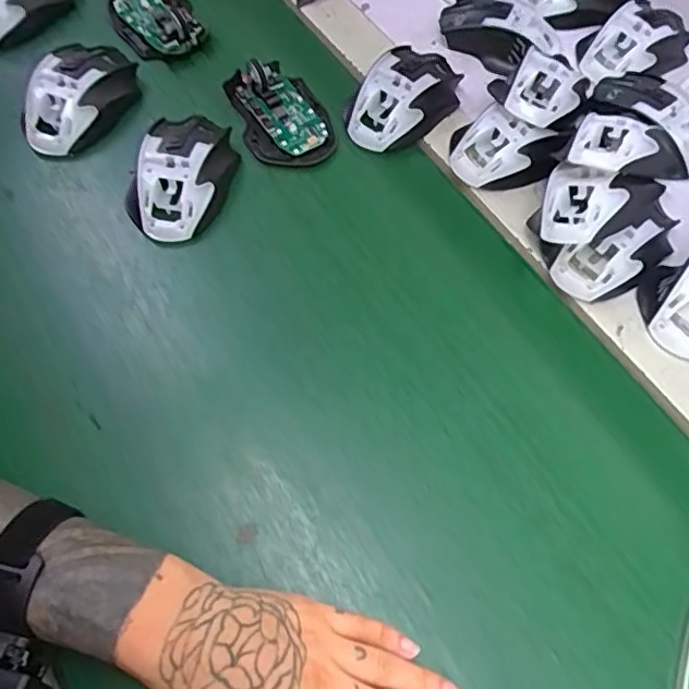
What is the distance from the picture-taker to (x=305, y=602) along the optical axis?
342 mm

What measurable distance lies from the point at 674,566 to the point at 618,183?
0.834 feet

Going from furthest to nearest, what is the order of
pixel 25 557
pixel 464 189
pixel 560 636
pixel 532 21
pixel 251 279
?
pixel 532 21 > pixel 464 189 > pixel 251 279 > pixel 560 636 > pixel 25 557

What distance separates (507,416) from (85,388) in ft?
0.946

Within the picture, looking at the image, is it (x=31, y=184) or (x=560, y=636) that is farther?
(x=31, y=184)

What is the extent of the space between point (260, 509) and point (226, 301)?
0.155 m

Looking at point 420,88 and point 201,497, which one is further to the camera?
point 420,88

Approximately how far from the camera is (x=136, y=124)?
1.696ft

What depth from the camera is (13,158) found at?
49.8 centimetres

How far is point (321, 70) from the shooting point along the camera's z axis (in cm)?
70.5

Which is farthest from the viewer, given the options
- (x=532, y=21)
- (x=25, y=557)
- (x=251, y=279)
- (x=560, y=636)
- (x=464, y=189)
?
(x=532, y=21)

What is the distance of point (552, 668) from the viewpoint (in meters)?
0.348

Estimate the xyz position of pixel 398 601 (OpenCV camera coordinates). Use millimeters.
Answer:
(32, 151, 361)

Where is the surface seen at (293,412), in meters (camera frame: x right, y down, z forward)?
(-0.034, 0.046, 0.415)

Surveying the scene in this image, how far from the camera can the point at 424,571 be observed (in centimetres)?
37.0

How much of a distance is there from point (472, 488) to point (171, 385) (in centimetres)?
21.3

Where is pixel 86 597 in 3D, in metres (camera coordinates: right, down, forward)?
(-0.124, 0.122, 0.296)

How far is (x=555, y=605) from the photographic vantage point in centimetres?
36.3

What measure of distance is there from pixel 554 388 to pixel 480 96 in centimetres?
28.4

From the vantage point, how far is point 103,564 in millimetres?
308

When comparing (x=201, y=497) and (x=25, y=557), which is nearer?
(x=25, y=557)

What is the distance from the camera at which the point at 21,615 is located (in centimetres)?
29.7

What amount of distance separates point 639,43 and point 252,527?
525 millimetres
